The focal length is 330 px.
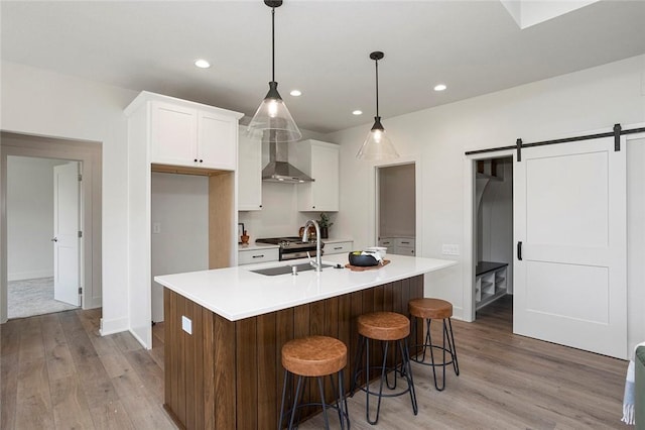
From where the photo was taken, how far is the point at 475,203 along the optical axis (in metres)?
4.07

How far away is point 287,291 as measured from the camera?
1.89 meters

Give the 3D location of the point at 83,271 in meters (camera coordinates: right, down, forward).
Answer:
(-3.32, 0.78, 4.62)

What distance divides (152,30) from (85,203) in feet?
10.4

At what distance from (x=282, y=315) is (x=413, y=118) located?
3.53 m

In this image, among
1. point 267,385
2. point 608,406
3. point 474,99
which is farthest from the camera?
point 474,99

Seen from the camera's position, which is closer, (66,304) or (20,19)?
(20,19)

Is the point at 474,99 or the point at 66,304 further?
the point at 66,304

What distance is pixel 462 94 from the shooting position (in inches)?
153

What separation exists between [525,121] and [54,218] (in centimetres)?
655

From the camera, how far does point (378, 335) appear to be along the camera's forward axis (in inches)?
85.4

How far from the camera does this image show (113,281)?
12.1 ft

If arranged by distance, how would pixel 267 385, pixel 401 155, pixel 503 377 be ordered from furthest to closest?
1. pixel 401 155
2. pixel 503 377
3. pixel 267 385

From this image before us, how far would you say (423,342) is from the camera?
131 inches

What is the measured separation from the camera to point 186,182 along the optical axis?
414 centimetres

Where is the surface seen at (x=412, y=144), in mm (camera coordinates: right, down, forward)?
(1242, -964, 4586)

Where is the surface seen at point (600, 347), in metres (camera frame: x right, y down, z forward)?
(2.63, 1.25, 3.15)

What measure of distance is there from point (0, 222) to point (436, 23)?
4878 mm

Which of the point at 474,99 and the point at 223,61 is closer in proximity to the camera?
the point at 223,61

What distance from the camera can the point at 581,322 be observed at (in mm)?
3275

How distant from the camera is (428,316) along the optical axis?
101 inches

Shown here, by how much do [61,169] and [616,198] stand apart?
272 inches

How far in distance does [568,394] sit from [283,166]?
4.03m
